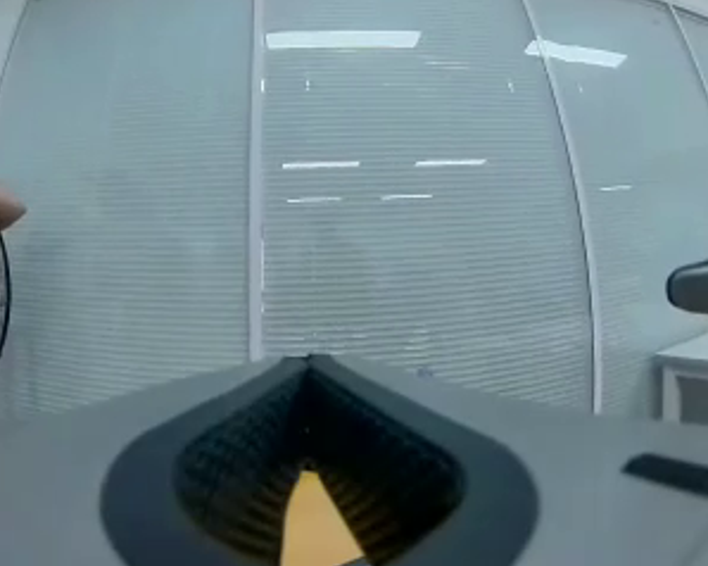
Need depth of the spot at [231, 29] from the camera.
roughly 950 mm
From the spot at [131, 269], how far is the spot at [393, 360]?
roughly 814 mm
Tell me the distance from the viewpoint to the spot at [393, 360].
roughly 1067 mm
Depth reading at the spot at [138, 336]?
roughly 972 mm
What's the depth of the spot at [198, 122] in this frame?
roughly 961 mm
